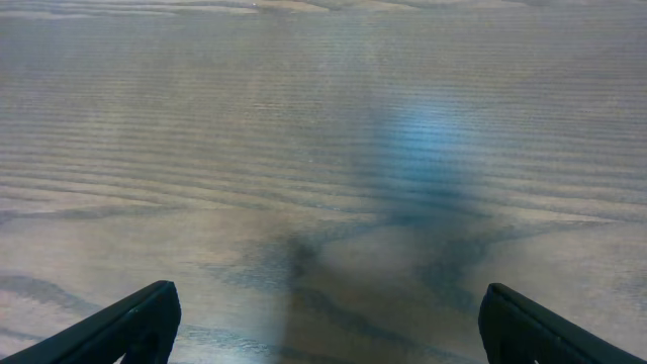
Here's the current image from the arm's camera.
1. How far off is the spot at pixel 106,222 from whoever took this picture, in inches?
The depth of the spot at pixel 106,222 is 8 in.
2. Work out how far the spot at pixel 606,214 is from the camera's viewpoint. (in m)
The camera is separated from the spot at pixel 606,214 by 0.18 m.
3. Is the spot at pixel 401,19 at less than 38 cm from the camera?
Yes.
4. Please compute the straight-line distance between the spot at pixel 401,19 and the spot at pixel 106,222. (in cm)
Measured in 3D, the distance from the spot at pixel 401,19 to the spot at pixel 106,222 is 26 cm.
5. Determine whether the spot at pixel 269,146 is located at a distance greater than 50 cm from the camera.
No.
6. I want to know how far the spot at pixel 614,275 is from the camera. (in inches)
Looking through the camera, the spot at pixel 614,275 is about 7 in away.
